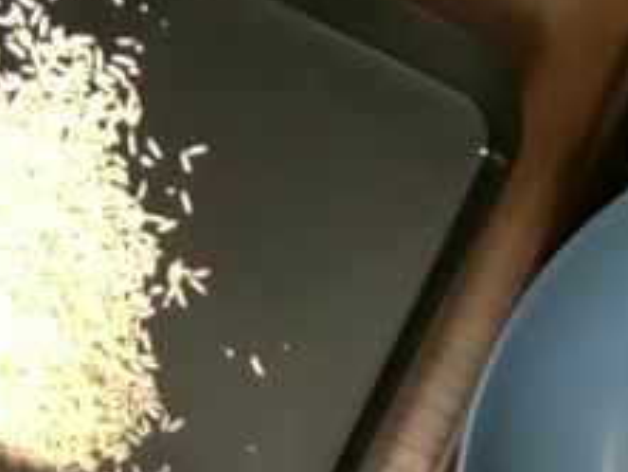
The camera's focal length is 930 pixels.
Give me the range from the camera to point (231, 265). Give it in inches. Looks like 11.3 in.
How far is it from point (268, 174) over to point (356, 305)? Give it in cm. Best guess: 4.6 cm.
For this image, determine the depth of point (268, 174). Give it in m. Estimated at 0.284 m.
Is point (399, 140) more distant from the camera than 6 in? Yes
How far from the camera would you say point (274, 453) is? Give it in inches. 11.2 in from the camera.
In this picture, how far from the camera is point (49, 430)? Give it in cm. It's roughly 29.8 cm from the lens.
